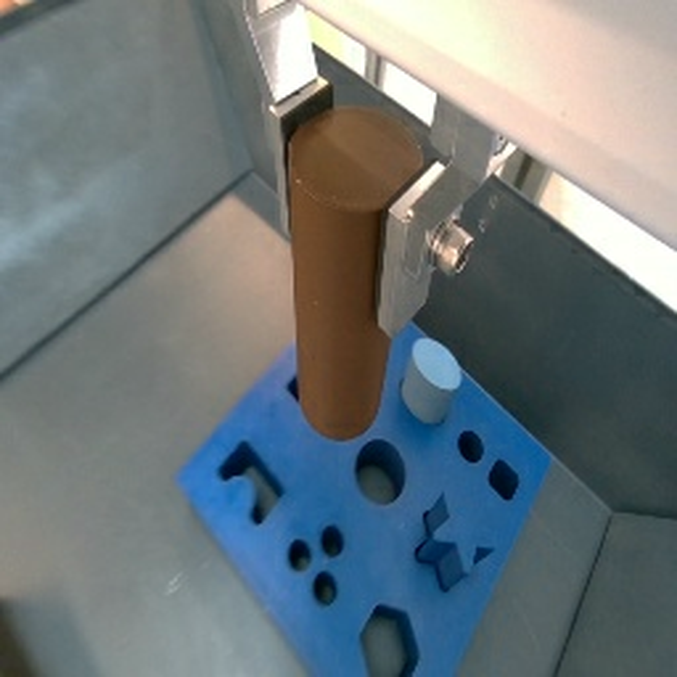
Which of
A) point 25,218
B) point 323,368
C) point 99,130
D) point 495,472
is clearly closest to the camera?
point 323,368

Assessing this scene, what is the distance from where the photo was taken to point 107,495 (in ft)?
1.234

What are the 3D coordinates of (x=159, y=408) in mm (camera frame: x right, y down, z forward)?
(-172, 53, 414)

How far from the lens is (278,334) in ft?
1.496

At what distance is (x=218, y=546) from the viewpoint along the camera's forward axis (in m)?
0.363

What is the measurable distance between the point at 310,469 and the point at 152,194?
322 millimetres

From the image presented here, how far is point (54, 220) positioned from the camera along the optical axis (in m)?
0.436

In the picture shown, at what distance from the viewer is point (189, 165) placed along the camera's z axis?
51.2cm

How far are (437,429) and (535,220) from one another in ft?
0.518

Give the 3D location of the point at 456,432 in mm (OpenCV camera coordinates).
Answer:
(111, 62, 365)

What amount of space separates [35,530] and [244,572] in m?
0.202

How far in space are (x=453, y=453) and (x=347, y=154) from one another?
0.282 metres

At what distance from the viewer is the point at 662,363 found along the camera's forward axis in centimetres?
32.0

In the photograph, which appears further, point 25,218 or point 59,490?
point 25,218

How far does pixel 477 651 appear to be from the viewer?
1.111 feet

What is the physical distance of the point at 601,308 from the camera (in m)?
0.336

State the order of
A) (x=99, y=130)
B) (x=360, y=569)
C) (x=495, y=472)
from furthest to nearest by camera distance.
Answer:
(x=99, y=130)
(x=495, y=472)
(x=360, y=569)

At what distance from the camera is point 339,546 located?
336 millimetres

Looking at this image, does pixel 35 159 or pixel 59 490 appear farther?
pixel 35 159

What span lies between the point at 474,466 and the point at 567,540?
0.115 metres

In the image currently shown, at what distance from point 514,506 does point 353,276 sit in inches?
11.20

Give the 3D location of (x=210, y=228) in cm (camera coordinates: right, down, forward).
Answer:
(-15.1, -10.3, 51.4)

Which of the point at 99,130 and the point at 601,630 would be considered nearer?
the point at 601,630
